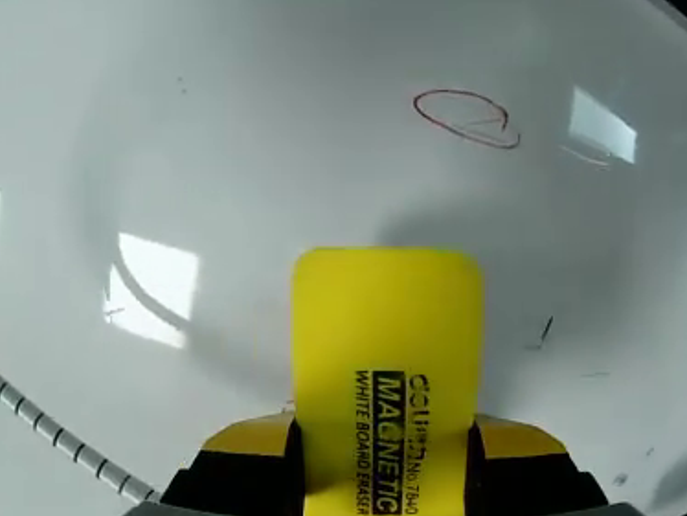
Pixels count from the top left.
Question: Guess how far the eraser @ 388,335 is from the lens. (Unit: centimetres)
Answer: 8.9 cm.

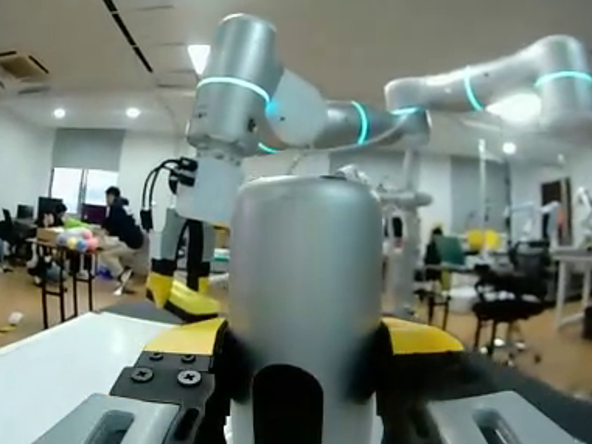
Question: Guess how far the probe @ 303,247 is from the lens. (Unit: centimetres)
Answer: 8.4 cm.

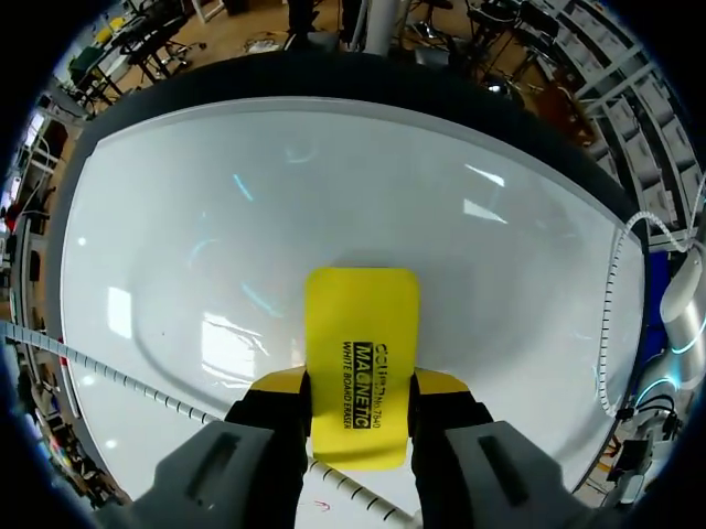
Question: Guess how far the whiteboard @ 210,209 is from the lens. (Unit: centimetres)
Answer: 12.0 cm.

